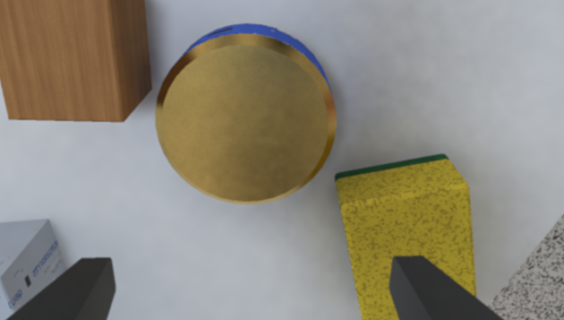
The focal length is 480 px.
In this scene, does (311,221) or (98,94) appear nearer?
(98,94)

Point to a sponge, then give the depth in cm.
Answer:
(404, 225), 23.9 cm

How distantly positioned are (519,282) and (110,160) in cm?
119.4

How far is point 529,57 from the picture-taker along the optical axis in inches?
9.48

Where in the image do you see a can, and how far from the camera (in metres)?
(246, 115), 0.216 metres

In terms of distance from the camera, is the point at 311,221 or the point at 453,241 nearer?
the point at 453,241

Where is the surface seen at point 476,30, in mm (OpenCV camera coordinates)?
(92, -62, 235)

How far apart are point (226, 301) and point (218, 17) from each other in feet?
0.583

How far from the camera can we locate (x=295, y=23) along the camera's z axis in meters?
0.233

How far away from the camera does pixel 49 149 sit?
261mm

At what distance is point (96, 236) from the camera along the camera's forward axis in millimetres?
286

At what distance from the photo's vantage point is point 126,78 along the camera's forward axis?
0.203 meters

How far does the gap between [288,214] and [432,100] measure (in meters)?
0.100

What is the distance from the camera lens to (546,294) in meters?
1.222

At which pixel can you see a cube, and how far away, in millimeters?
(71, 51), 187 millimeters

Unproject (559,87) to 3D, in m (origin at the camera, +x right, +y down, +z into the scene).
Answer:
(0.137, -0.036, 0.247)

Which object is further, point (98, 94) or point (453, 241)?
point (453, 241)

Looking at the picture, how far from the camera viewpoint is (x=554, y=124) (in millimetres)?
255

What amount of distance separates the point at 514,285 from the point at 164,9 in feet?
4.006

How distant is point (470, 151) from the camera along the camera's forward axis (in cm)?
26.2
